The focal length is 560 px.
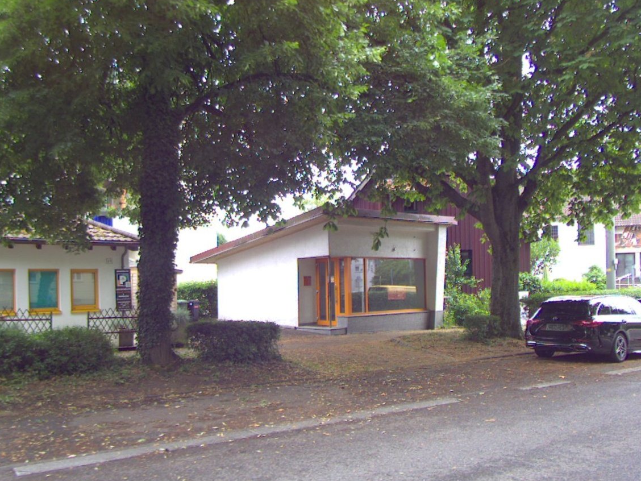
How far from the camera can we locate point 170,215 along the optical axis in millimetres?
9014

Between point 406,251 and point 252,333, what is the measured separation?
1203 cm

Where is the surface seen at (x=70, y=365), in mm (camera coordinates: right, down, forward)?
(-3821, 1828, 8066)

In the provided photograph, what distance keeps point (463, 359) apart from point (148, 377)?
22.5 ft

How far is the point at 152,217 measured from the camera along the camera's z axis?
887 cm

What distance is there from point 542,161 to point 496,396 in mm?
9183

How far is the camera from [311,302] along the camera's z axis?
20185mm

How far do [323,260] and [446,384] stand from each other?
11.4 metres

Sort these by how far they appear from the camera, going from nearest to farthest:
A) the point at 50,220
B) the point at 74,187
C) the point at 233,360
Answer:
the point at 50,220 < the point at 74,187 < the point at 233,360

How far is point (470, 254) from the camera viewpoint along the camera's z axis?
1053 inches

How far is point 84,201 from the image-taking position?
12.0 meters

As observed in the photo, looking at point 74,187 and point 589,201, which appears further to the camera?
point 589,201

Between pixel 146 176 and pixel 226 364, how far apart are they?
329 centimetres

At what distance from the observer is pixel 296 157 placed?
868cm

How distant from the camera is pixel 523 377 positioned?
9.61m

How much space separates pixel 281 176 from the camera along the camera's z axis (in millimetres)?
9409

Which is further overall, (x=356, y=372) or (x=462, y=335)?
(x=462, y=335)

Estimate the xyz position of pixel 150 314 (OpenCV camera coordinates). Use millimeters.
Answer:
(-2766, 1149, 8789)

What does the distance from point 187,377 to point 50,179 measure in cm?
506

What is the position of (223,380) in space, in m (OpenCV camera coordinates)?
(-1.54, 2.13, 8.61)

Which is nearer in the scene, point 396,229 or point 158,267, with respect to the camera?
point 158,267

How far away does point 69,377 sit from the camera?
25.0ft

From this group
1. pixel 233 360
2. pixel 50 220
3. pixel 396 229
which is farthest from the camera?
pixel 396 229
